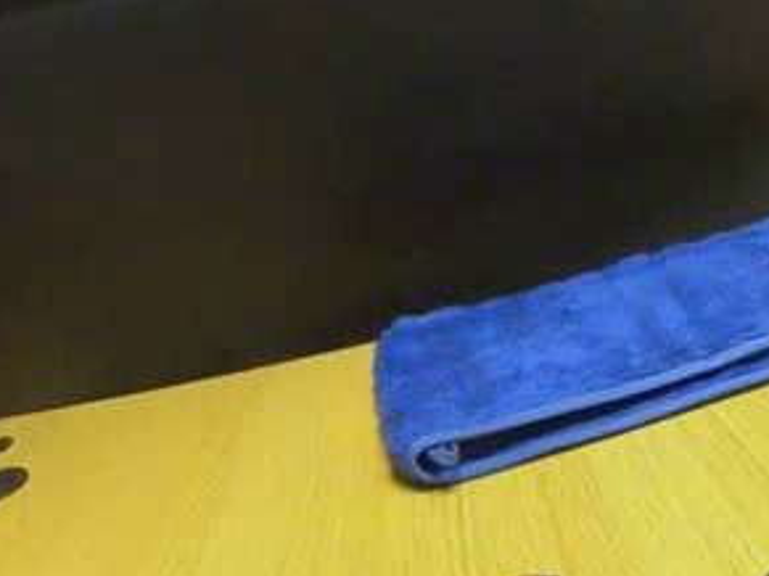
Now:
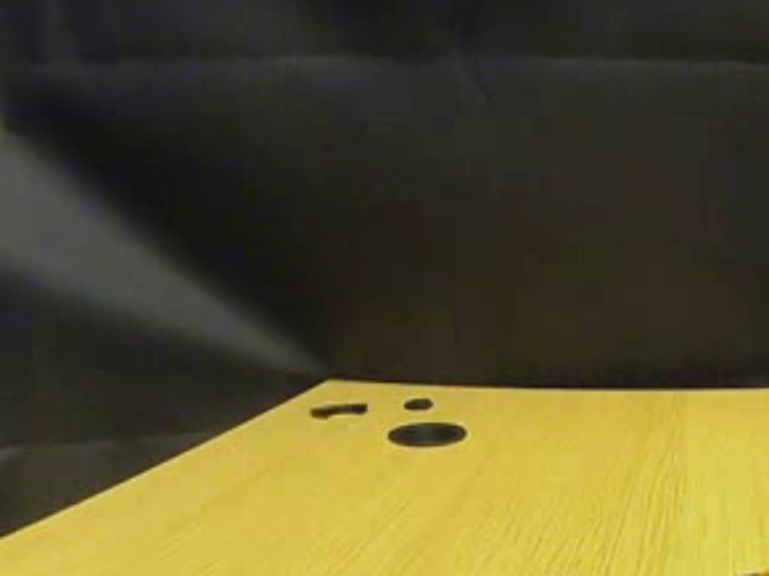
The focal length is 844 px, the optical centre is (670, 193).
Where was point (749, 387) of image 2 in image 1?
[340, 347]
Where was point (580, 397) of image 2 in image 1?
[152, 405]
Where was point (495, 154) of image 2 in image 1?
out of view
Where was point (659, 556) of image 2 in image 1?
out of view
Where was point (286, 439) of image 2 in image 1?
out of view
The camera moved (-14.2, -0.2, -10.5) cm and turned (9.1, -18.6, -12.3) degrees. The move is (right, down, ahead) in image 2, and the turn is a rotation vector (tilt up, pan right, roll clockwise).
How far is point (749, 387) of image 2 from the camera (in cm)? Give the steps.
Same point in image 1: (340, 347)
Lens distortion: too large to triangulate
Depth ≈ 64.2 cm
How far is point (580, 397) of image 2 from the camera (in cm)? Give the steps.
Same point in image 1: (152, 405)
Lens distortion: too large to triangulate
Depth ≈ 63.1 cm
